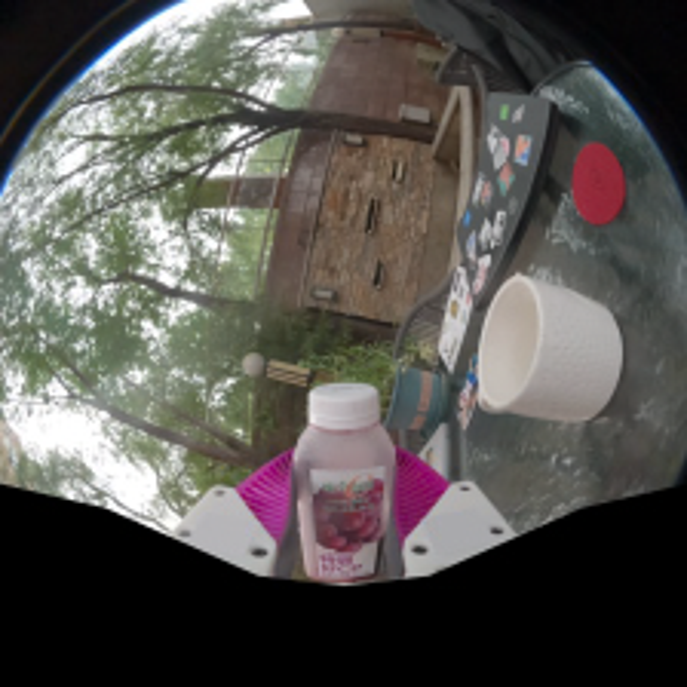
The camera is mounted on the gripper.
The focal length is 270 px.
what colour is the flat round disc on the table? The flat round disc is red.
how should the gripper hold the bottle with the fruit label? Grip it gently around the body and keep it upright so it doesn't get squashed or leak.
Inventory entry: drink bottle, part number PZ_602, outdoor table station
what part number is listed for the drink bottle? The part number listed for the drink bottle is PZ_602.
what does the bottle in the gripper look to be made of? Plastic
Which object lies further away from the lens, the brick wall near column 369, row 222 or pixel column 541, row 338? Checking the brick wall near column 369, row 222 against pixel column 541, row 338, the farther from the camera turns out to be the brick wall near column 369, row 222.
I need the actual distance from pixel column 559, row 243 to the white cup near column 553, row 348, not the on-screen one. Straight-line distance, pixel column 559, row 243 to the white cup near column 553, row 348: 0.17 m.
